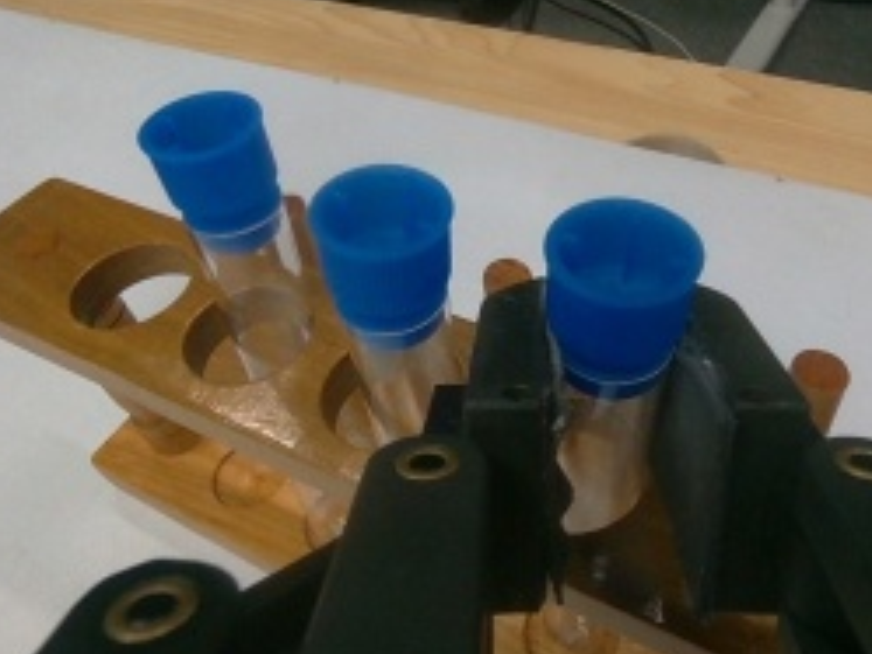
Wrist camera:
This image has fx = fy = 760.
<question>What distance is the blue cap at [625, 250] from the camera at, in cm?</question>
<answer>Estimated at 7.1 cm.</answer>
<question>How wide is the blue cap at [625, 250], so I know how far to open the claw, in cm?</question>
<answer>Probably around 1.3 cm.</answer>
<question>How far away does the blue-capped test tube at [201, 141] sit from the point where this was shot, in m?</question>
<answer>0.104 m.</answer>
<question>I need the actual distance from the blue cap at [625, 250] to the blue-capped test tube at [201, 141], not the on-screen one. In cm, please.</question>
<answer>approx 6.6 cm</answer>
